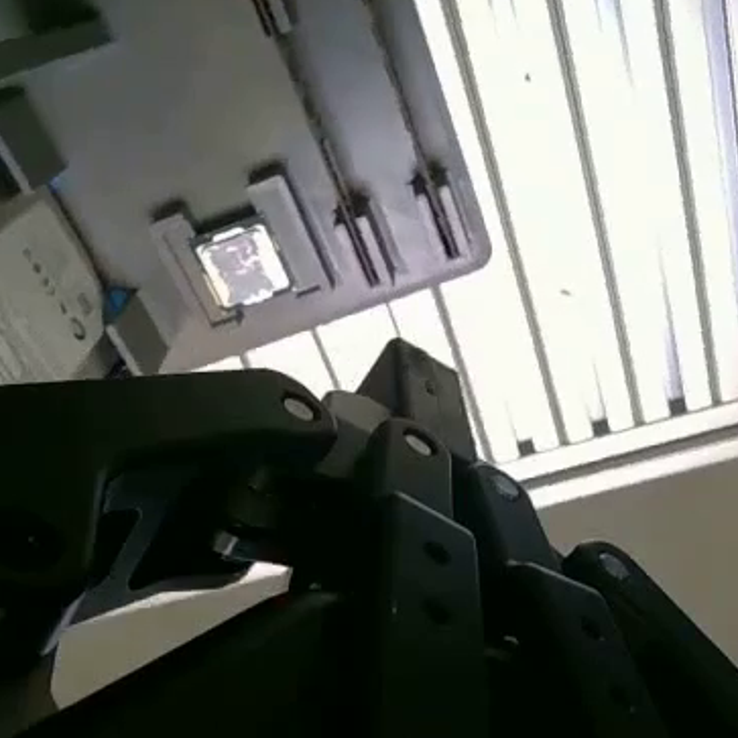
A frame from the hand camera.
In the real world, how wide is the small silver chip?
1: 7.2 cm
2: 3.4 cm
2
Estimate how far from the lens the small silver chip is.
1: 18.0 cm
2: 35.4 cm
2
